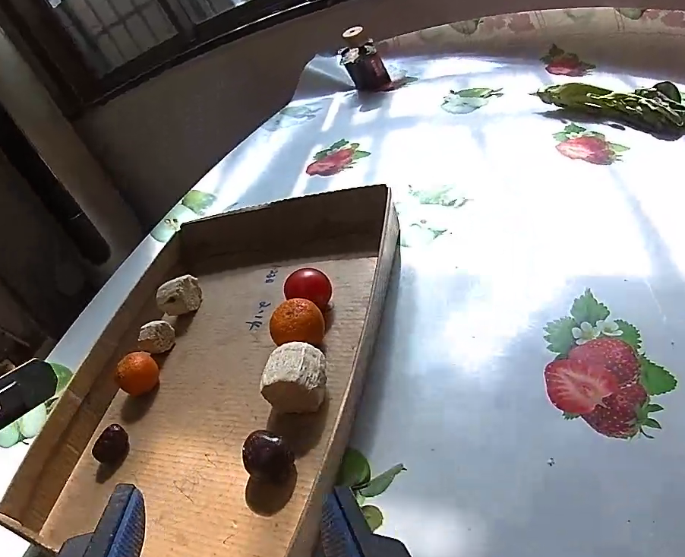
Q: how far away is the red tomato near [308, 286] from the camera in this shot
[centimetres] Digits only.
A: 29.5
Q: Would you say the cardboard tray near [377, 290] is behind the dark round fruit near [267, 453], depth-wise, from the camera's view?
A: yes
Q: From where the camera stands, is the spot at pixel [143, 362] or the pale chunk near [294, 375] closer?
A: pale chunk near [294, 375]
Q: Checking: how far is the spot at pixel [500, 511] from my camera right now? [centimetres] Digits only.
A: 17.4
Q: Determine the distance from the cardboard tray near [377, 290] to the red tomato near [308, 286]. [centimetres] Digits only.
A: 5.0
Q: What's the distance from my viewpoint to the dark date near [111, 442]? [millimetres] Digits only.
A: 252
